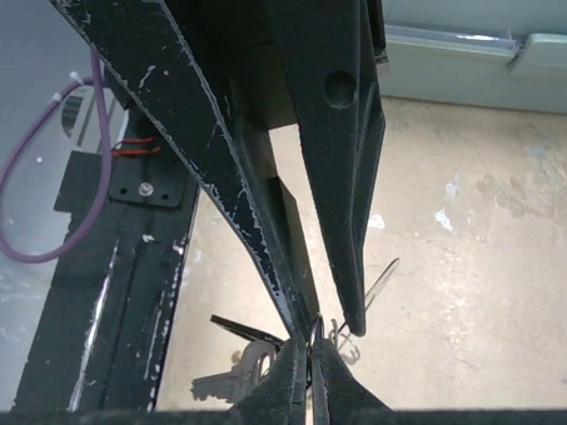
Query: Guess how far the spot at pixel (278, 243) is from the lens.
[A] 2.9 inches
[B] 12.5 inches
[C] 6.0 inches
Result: C
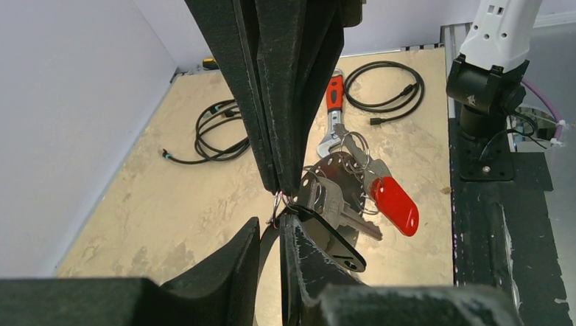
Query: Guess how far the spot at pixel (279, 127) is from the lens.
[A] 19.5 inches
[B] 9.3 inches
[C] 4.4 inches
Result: C
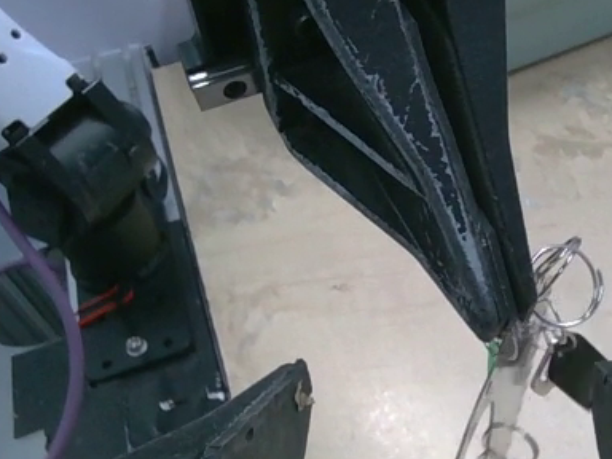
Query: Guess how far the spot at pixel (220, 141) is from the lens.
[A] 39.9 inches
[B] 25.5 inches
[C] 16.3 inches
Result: B
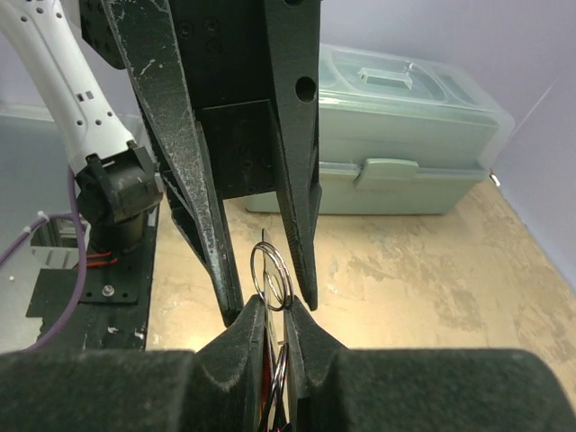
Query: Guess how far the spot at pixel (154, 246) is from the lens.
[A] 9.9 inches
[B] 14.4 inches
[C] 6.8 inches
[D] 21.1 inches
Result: D
